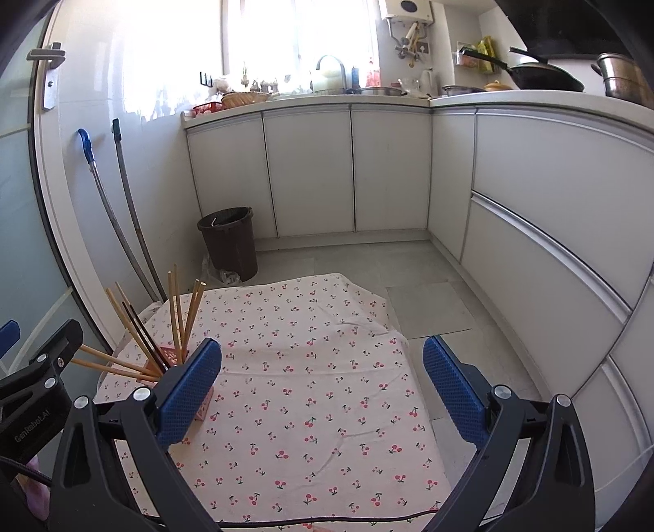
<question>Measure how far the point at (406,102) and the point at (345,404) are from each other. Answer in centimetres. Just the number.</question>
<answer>120.1</answer>
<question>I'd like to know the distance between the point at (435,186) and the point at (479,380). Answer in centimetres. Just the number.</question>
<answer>122.7</answer>
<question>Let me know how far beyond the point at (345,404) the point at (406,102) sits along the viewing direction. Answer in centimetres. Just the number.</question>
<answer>59.6</answer>
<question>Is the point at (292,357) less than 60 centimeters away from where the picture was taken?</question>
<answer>yes</answer>
